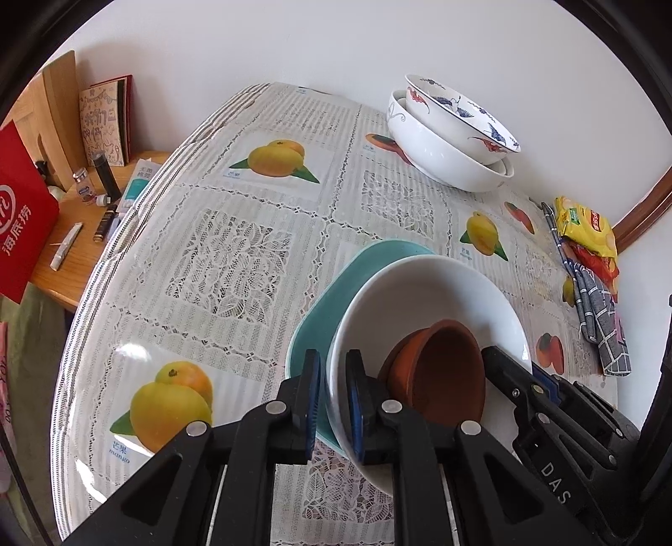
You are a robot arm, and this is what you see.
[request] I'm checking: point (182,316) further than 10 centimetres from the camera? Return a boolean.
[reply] true
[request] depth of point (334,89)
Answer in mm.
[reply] 332 millimetres
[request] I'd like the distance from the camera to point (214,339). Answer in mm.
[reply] 150 millimetres
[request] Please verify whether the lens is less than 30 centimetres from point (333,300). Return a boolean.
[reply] true
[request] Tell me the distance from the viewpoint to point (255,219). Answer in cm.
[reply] 19.5 centimetres
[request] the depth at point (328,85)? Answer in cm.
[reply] 32.5 centimetres
